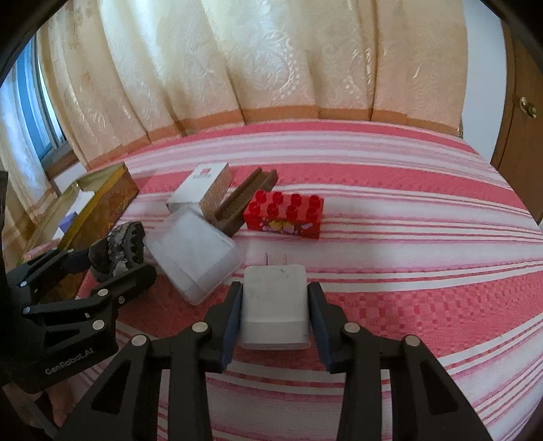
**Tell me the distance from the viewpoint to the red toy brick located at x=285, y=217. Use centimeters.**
16.4 cm.

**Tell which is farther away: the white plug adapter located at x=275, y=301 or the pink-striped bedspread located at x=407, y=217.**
The pink-striped bedspread.

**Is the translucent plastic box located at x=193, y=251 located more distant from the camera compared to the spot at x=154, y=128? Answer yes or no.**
No.

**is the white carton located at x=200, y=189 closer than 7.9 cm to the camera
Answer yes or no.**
No.

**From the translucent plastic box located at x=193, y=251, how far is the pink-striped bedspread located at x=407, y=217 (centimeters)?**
19.1 cm.

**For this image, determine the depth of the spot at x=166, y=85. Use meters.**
0.328 m.

